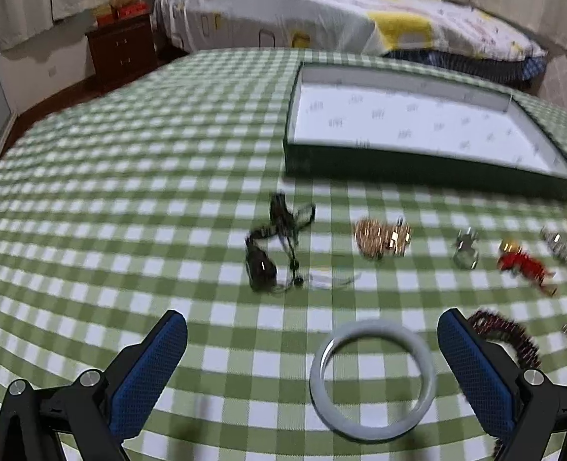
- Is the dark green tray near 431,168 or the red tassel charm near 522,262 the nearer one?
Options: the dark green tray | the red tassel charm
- the red tassel charm
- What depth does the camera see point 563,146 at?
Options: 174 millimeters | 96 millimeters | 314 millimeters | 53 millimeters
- 314 millimeters
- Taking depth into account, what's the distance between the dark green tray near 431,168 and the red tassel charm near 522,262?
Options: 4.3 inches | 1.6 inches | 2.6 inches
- 4.3 inches
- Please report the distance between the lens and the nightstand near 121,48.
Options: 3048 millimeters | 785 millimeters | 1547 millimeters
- 1547 millimeters
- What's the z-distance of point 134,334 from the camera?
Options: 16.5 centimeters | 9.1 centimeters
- 16.5 centimeters
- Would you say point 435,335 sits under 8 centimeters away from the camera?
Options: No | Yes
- No
